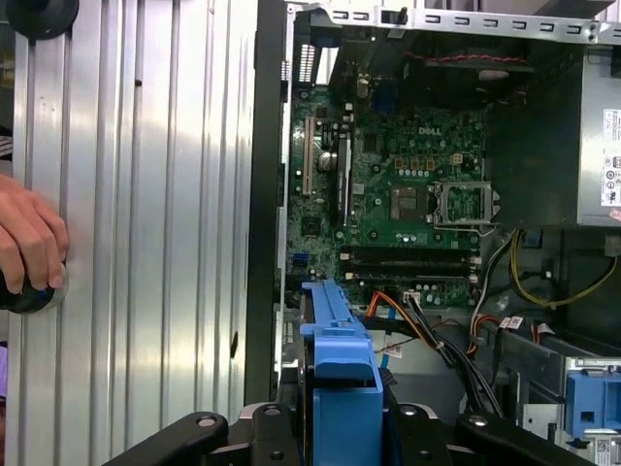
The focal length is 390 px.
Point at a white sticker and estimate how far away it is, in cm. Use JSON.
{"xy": [611, 170], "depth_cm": 30.5}
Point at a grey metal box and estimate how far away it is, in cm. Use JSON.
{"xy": [553, 146], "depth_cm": 33.5}
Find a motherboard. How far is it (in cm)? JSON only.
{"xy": [386, 201], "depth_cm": 43.9}
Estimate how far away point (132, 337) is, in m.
0.444
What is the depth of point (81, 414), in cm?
43.9
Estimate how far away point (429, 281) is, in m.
0.436
